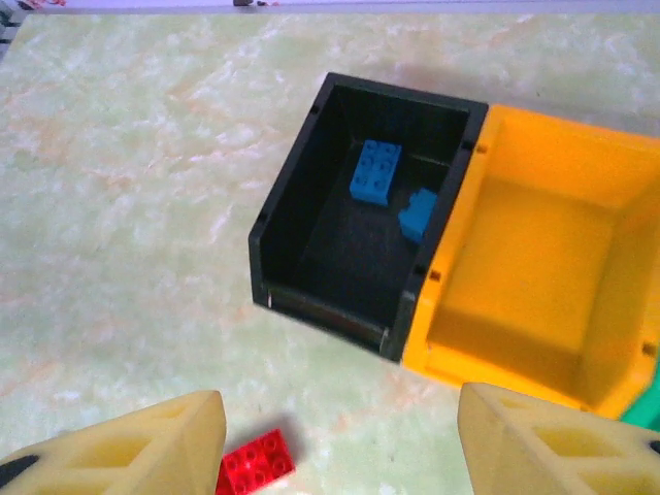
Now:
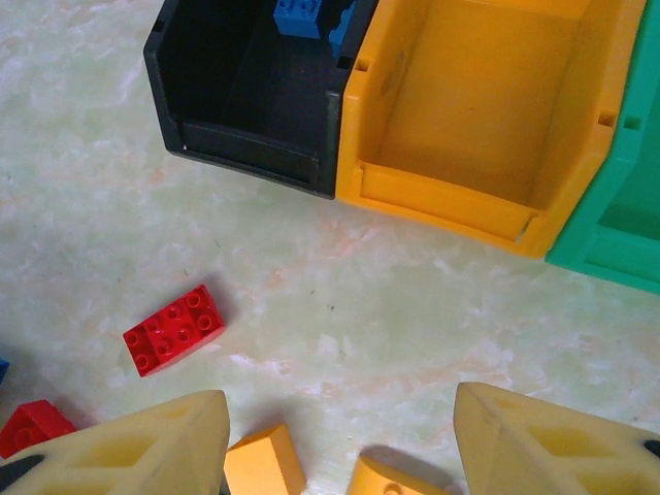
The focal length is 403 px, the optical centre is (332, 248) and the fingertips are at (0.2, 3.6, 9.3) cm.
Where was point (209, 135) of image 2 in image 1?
[293, 299]
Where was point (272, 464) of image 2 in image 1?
out of view
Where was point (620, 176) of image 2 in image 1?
out of view
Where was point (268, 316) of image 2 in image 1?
[333, 459]
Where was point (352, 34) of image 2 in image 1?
[427, 243]
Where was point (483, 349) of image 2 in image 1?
out of view
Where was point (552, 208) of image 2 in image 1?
[601, 409]
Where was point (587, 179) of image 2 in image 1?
[633, 396]
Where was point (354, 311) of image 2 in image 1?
[412, 464]
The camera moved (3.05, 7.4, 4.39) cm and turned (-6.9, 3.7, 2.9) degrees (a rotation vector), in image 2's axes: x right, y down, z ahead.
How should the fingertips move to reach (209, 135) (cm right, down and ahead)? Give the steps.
Match in image 1: (293, 299)
Lens distortion: small
With the camera's turn undone = (293, 299) rotated by (6.9, -3.7, -2.9) degrees = (268, 253)
Shift in y = 253 - 135 = 118 px
Pixels from centre = 253 - 248 = 5 px
Depth = (focal length * move down - pixels from centre * move ahead) / shift = (403 * 7.4 - 5 * 4.39) / 118 = (2982.2 - 21.95) / 118 = 2960.25 / 118 = 25.1 cm
Right of the camera = (x - centre x) * depth / focal length = (209 - 332) * 25.1 / 403 = -7.7 cm
Down from the camera = (y - centre y) * depth / focal length = (135 - 248) * 25.1 / 403 = -7.0 cm
Offset = (right, down, depth) - fingertips = (-7.7, -7.0, 25.1) - (0.2, 3.6, 9.3) = (-7.9, -10.6, 15.8) cm
Between the fingers? no
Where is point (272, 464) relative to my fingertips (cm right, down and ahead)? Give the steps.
Match in image 1: out of view, so can't triangulate
Depth by eye ~ 21.8 cm
Right of the camera = (x - centre x) * depth / focal length = (272 - 332) * 21.8 / 403 = -3.2 cm
Down from the camera = (y - centre y) * depth / focal length = (464 - 248) * 21.8 / 403 = 11.7 cm
Offset = (right, down, depth) - fingertips = (-3.2, 11.7, 21.8) - (0.2, 3.6, 9.3) = (-3.4, 8.1, 12.5) cm
Between the fingers? no
